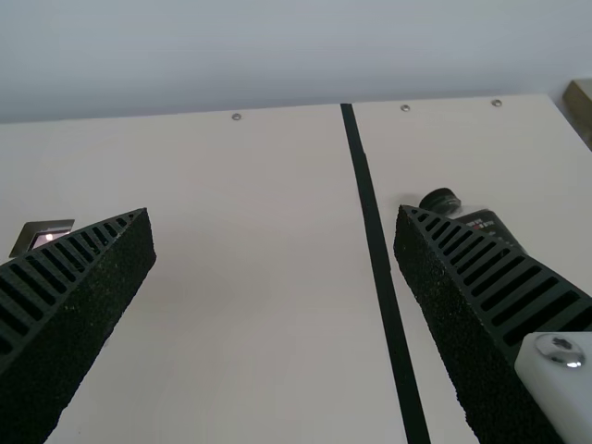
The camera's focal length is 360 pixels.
### Find the depth of the spot at pixel [487, 154]. Measure in cm. No need to be exact. Just the number.
49

### I'm trying to figure out if the spot at pixel [476, 183] or the spot at pixel [316, 274] is closer to the camera. Which?
spot at pixel [316, 274]

### Compute the depth of the spot at pixel [237, 174] in camera coordinates. Measure in cm. No need to be exact. Just the number.
48

### What is the direct line distance between the spot at pixel [116, 277] and the spot at pixel [178, 303]? Measure in cm. No need to be exact. Just the number.
30

### Depth estimate for the spot at pixel [116, 277], please. Measure in cm. No need to be exact. Just the number.
10

### distance camera the spot at pixel [178, 303]
Measure in cm. No need to be exact. Just the number.
38

### Need depth of the spot at pixel [379, 109] from the camera. Measure in cm. No need to be exact. Just the number.
55

### distance from the spot at pixel [379, 109] to the spot at pixel [476, 183]? Measure in cm. No need to be exact. Just the number.
18

